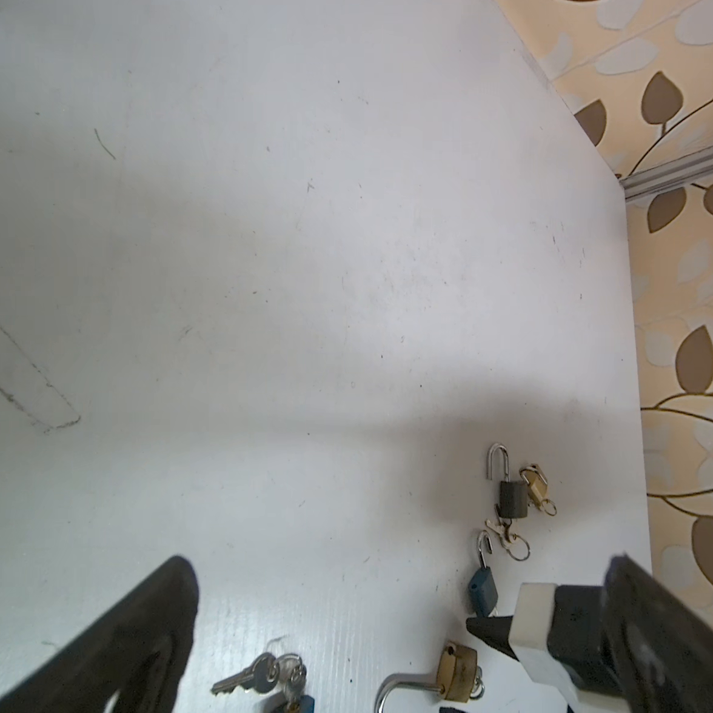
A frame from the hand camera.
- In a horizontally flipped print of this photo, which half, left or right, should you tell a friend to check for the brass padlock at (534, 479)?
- Left
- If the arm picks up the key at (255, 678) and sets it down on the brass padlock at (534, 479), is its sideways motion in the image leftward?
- No
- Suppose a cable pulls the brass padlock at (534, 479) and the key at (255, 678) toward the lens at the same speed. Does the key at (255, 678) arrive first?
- Yes
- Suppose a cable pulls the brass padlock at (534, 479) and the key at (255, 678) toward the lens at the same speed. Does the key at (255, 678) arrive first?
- Yes
